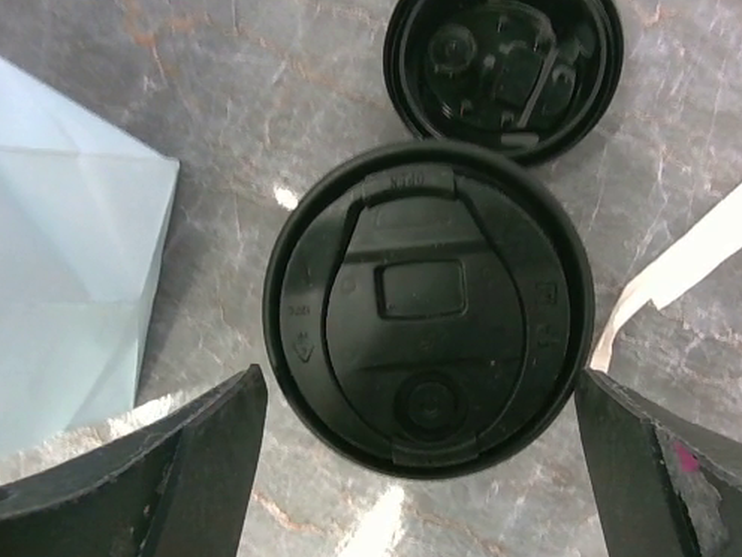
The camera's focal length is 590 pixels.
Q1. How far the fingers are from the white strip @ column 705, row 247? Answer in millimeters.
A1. 154

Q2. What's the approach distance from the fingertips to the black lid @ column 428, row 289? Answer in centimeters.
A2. 1.6

